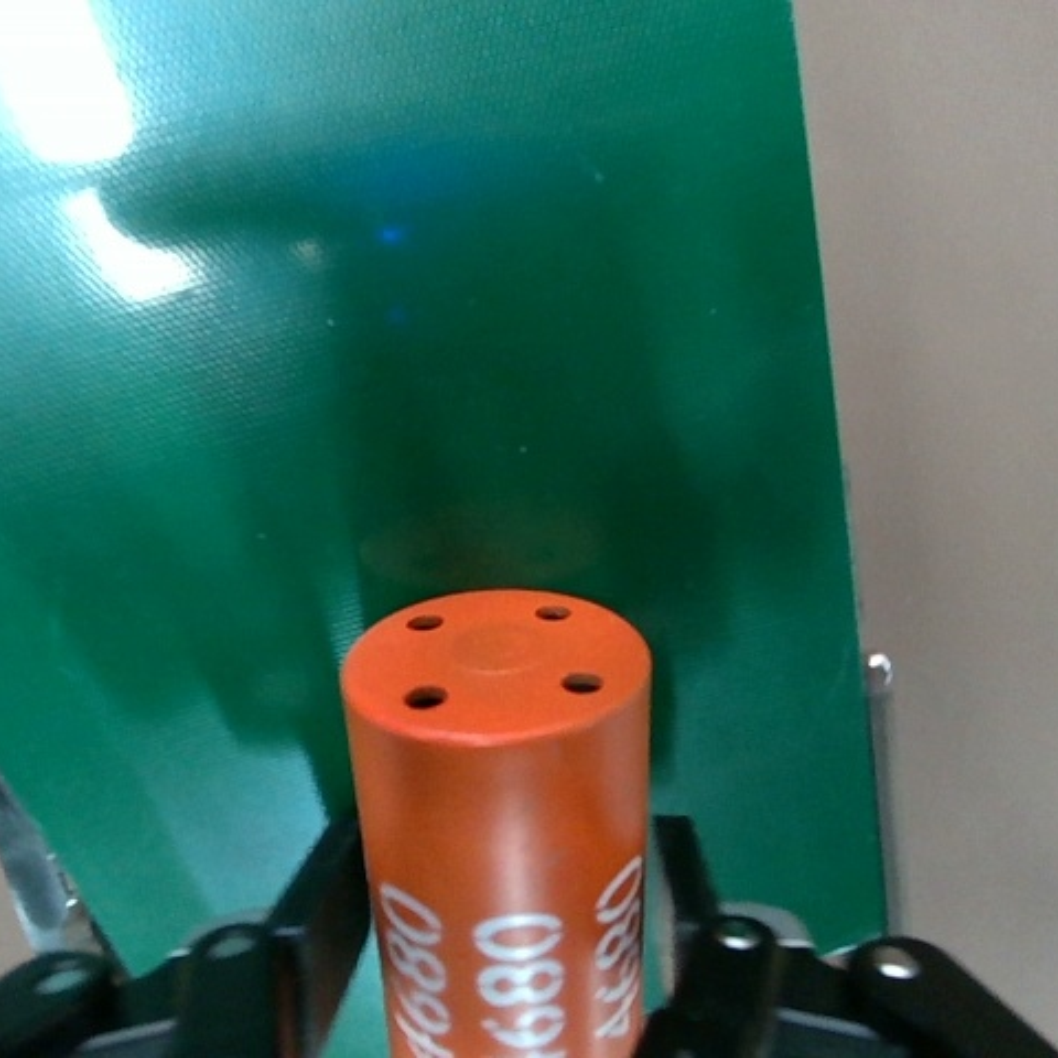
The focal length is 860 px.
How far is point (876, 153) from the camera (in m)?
0.19
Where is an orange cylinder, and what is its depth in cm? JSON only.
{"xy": [494, 704], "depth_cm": 11.3}
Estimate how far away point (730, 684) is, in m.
0.16
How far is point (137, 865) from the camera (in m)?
0.15
